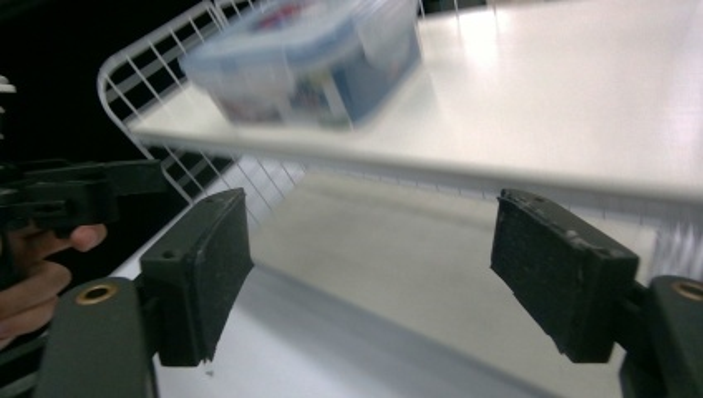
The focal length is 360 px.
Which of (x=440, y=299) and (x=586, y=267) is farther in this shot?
(x=440, y=299)

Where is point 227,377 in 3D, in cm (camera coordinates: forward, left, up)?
(34.5, 11.8, -17.2)

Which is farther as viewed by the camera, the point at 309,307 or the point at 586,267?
the point at 309,307

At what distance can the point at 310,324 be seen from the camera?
353 millimetres

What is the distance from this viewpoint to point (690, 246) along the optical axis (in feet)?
0.902

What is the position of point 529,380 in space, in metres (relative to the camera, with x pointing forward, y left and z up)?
(0.243, -0.121, -0.124)

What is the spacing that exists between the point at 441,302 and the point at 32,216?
11.22 inches

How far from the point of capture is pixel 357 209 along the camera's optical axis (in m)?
0.430

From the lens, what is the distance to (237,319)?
0.393 metres

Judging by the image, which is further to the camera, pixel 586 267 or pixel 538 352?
pixel 538 352

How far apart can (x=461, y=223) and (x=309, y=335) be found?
18.5 centimetres

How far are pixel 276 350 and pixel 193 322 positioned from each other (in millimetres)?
305

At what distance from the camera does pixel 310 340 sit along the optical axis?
33.9 centimetres

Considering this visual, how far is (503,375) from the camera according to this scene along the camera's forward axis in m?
0.256

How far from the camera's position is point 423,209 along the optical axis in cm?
39.0

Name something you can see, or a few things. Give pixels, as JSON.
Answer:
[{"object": "box", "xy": [305, 57]}]

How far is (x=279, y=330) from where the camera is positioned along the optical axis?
36.1 centimetres
